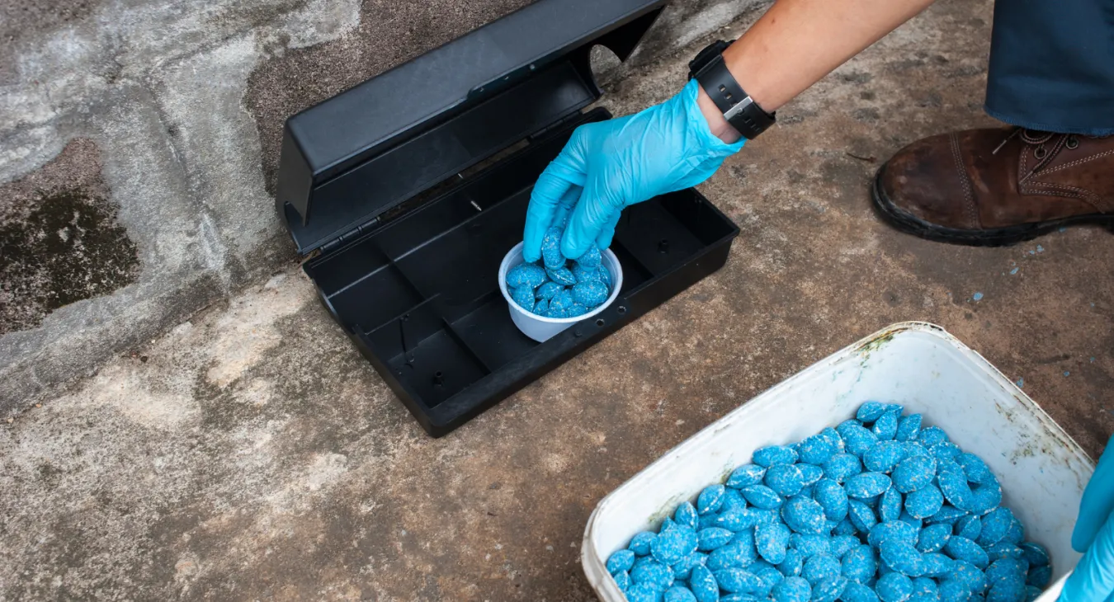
(1) What is the distance between the camera and the white plastic cup?
Solution: Roughly 0.947 m
(2) What is the distance between the camera and the blue nitrile glove at (620, 171)?
Solution: Roughly 0.884 m
(3) What is the distance between the camera and the black wristwatch?
Solution: Roughly 0.863 m
(4) Is the breadth of the black wristwatch smaller than 0.01 m? Yes or no?
Solution: No
(5) Would you mind estimating how wide the white plastic cup is?
Solution: Roughly 0.089 m
